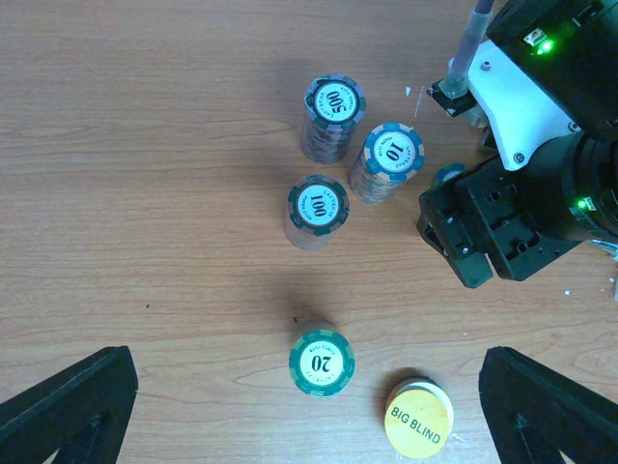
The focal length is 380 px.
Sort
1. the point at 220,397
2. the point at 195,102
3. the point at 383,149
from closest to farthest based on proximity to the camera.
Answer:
the point at 383,149 < the point at 220,397 < the point at 195,102

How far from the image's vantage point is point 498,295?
30.6 centimetres

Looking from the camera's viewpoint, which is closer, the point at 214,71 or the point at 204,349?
the point at 204,349

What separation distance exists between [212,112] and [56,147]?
0.425 feet

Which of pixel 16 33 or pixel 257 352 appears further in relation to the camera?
pixel 16 33

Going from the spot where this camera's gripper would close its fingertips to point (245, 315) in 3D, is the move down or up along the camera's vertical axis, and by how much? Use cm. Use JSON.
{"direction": "down", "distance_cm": 2.9}

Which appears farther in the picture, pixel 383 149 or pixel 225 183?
pixel 225 183

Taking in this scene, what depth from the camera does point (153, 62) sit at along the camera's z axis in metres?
0.318

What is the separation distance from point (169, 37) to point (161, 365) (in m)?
0.272

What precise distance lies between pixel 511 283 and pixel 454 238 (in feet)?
0.405

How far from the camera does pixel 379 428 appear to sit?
0.287 meters

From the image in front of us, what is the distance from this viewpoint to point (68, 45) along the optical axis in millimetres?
317

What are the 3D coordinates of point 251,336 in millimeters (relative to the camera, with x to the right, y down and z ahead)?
(-42, 79, 292)

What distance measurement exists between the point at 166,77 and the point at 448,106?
0.229 metres

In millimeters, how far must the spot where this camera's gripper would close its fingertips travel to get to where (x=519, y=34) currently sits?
129

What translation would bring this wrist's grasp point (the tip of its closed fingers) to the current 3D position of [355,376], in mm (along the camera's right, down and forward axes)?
(38, 76, 196)

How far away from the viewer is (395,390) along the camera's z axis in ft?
0.923

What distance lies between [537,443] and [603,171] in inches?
5.25

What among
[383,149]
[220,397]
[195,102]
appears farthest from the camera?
[195,102]

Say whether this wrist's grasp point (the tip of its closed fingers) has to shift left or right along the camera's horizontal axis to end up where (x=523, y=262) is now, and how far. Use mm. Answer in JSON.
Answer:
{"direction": "right", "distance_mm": 118}

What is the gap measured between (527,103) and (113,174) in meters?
0.293

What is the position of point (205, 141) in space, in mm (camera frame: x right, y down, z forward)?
(-83, -76, 311)

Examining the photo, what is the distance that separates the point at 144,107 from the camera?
312 millimetres

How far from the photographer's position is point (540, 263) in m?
0.205

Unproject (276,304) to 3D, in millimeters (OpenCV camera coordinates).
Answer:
(-22, 55, 296)

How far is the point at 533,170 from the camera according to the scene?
0.637 ft

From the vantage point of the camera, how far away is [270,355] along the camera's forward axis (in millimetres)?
291
